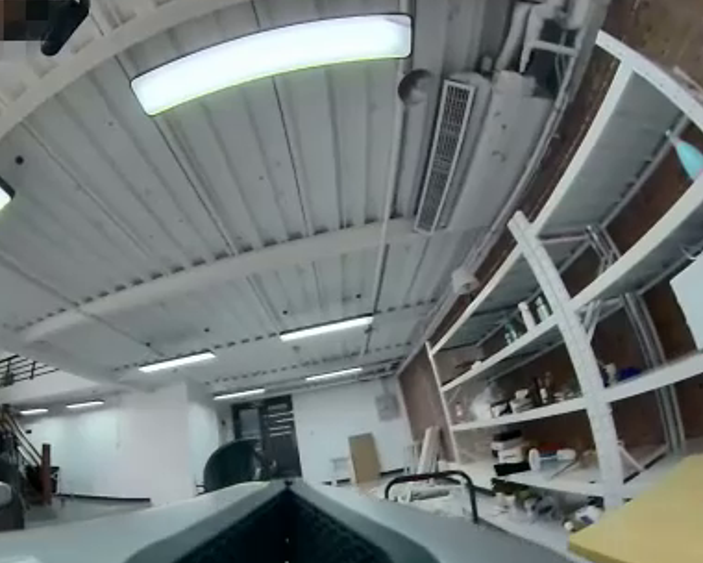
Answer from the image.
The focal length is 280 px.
depth reading for point (89, 360) (meters):
3.17
point (409, 169) depth (from camera) (meters):
2.23
estimated depth of point (300, 158) (meters):
1.90
farther item, point (474, 369) vs point (430, 280):
point (430, 280)
depth to point (47, 302) (meters):
1.99
line length point (47, 302) to point (474, 369) (meters):
4.34
